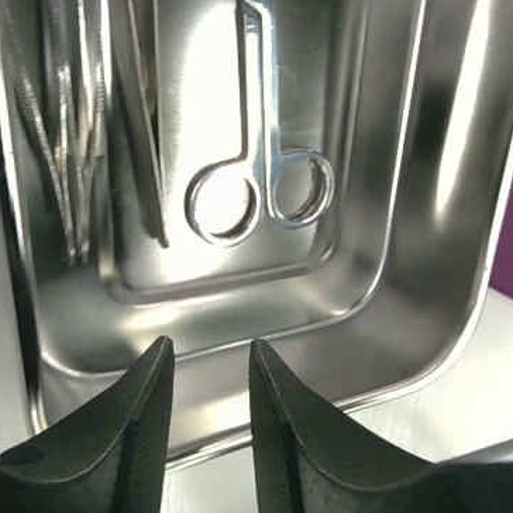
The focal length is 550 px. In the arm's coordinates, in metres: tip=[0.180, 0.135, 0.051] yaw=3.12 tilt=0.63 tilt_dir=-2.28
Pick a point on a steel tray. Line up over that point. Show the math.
Steel tray: at (417, 350)
Spot straight below the gripper: (156, 298)
Gap right in the image ≈ 0.090 m
Gap up in the image ≈ -0.024 m
Image right, in the arm's axes = (cos(yaw), sin(yaw)) = (cos(3.12), sin(3.12)) = (-1.000, 0.022)
Image up, in the arm's axes = (-sin(yaw), cos(yaw)) = (-0.022, -1.000)
Move = gap right × image right + gap up × image up = 0.090 × (-1.000, 0.022) + (-0.024) × (-0.022, -1.000) = (-0.089, 0.026) m
Goal = tip + move = (0.180, 0.135) + (-0.089, 0.026) = (0.091, 0.161) m
Length of the move = √((-0.089)² + 0.026²) = 0.093 m
Already lined up (within 0.02 m)? 0.093 ≥ 0.02, so no
